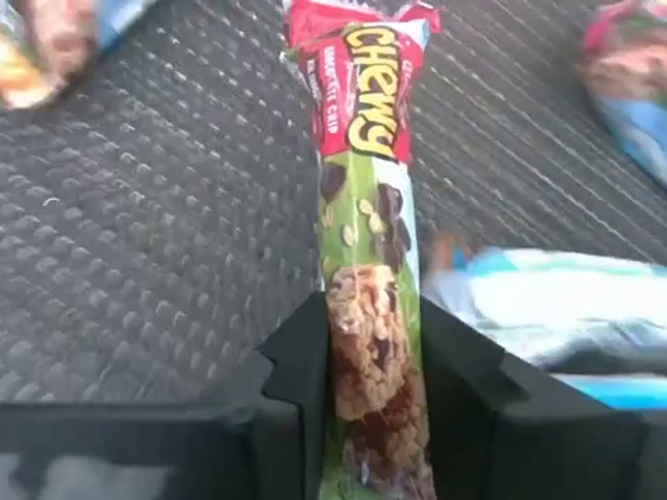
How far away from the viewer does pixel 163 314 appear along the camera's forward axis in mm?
117

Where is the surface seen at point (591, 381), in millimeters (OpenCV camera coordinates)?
(66, 34, 118)

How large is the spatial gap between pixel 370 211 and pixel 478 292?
4.9cm

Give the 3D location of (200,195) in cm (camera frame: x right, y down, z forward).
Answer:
(-3.6, -1.5, 12.2)

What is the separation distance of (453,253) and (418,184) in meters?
0.023

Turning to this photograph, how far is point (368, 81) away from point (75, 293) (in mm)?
88

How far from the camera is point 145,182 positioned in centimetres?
11.9

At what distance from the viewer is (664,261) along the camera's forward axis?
0.157 m

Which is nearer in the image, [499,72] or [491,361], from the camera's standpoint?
[491,361]

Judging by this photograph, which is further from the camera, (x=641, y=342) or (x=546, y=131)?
(x=546, y=131)

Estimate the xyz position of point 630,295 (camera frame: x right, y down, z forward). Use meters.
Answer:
(0.081, 0.012, 0.126)

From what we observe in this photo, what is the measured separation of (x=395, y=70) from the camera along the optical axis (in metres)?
0.098

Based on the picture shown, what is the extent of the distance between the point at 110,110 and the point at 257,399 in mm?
96

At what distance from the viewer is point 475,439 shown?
6.8 cm

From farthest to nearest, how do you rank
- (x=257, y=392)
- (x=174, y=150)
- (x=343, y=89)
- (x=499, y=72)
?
(x=499, y=72)
(x=174, y=150)
(x=343, y=89)
(x=257, y=392)

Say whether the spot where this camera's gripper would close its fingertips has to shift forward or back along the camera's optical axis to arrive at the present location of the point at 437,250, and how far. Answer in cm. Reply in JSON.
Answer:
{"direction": "forward", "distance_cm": 2.8}

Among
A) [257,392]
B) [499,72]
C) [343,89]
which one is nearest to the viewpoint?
[257,392]

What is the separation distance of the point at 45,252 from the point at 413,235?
0.091 m

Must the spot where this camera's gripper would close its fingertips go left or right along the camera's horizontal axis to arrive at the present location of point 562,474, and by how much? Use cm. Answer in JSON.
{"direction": "right", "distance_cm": 1.8}

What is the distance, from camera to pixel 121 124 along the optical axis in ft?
0.391

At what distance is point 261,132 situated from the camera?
0.422 feet

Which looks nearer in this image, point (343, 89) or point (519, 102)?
point (343, 89)

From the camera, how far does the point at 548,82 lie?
0.505 ft

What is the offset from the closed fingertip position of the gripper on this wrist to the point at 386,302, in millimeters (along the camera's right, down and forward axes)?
(3, -9, -24)

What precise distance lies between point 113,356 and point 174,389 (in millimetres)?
18

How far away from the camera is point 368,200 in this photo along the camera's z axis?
8.9 cm

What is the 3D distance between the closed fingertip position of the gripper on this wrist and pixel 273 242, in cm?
3.5
